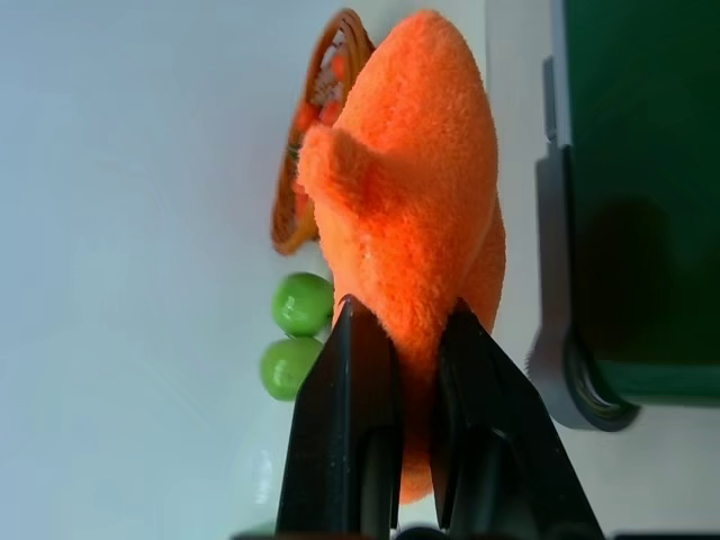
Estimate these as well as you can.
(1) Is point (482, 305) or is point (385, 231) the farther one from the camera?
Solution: point (482, 305)
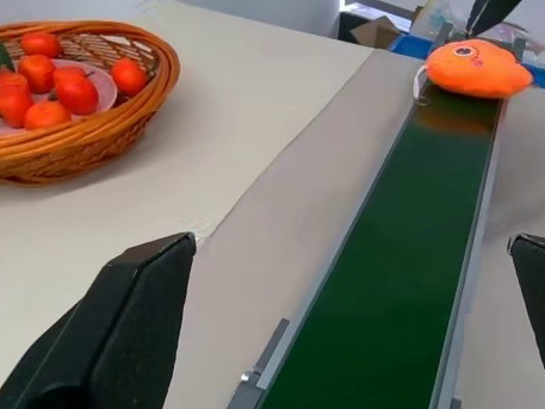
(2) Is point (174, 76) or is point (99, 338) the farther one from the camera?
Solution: point (174, 76)
